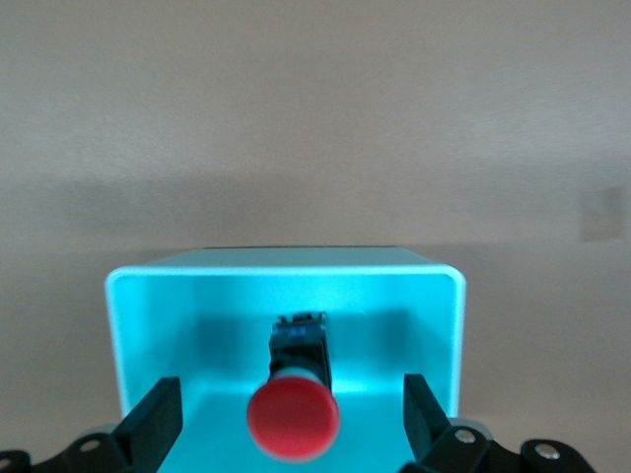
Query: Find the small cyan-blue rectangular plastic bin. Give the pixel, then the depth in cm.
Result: (445, 297), 16.4 centimetres
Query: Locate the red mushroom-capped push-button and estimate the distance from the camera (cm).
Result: (293, 419), 15.3 centimetres
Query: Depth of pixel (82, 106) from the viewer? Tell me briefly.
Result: The camera's distance to pixel (82, 106) comes out to 21.0 centimetres.
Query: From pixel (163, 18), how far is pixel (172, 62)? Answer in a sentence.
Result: Measured in 3D, the distance from pixel (163, 18) to pixel (172, 62) is 2.2 centimetres.
